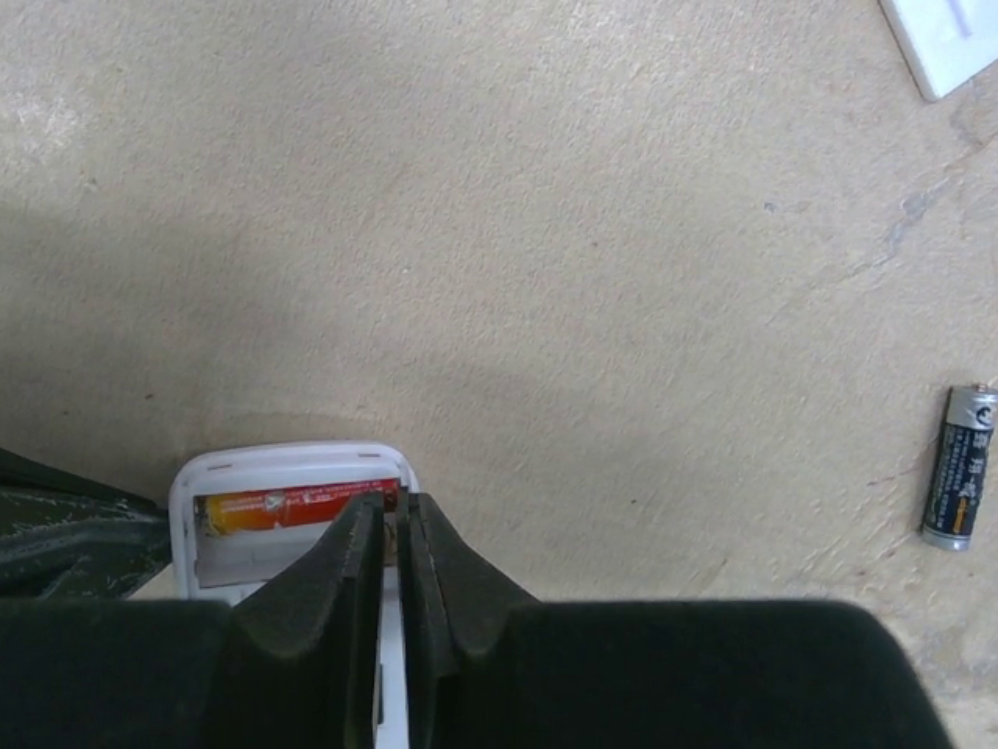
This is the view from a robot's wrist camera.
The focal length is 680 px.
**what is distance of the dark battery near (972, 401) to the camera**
around 16.4 cm

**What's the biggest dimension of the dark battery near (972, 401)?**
around 4.3 cm

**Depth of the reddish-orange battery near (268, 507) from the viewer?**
around 15.1 cm

